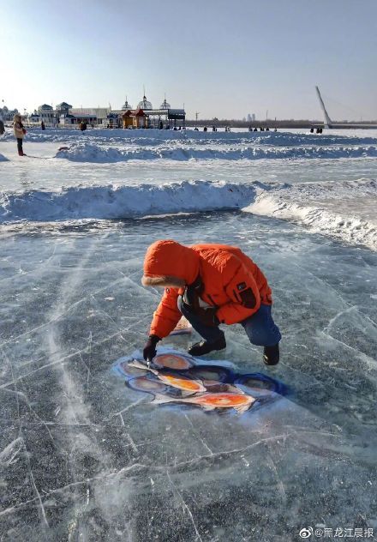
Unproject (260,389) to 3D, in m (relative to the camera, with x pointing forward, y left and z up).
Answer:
(2.57, -0.48, -0.79)

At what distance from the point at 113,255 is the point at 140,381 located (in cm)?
293

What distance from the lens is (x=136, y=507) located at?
69.2 inches

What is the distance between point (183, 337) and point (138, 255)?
7.53 ft

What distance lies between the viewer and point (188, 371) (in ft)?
9.20

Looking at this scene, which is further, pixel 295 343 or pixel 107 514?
pixel 295 343

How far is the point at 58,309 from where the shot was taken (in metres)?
3.71

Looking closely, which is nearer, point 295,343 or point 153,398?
point 153,398

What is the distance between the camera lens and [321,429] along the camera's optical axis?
7.28 ft

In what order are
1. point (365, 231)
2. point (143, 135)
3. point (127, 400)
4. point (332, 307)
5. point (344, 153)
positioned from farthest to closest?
1. point (143, 135)
2. point (344, 153)
3. point (365, 231)
4. point (332, 307)
5. point (127, 400)

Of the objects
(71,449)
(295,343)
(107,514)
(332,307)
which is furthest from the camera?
(332,307)

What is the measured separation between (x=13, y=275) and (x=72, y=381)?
2.33 m

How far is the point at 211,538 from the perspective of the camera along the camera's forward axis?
162 cm

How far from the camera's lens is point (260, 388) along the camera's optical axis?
2.59 meters

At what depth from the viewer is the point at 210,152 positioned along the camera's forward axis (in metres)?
20.9

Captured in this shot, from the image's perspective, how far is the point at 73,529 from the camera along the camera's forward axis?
1.68 metres

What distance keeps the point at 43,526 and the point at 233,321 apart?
1.45 m

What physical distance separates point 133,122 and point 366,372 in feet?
135

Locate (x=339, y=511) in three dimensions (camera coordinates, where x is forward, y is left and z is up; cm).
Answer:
(174, -68, -108)

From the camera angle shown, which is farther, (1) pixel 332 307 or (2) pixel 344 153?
(2) pixel 344 153

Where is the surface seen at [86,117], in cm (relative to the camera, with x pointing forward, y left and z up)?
(5697, 1511, 2258)

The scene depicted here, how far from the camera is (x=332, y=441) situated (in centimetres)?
213

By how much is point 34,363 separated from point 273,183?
9.46 m
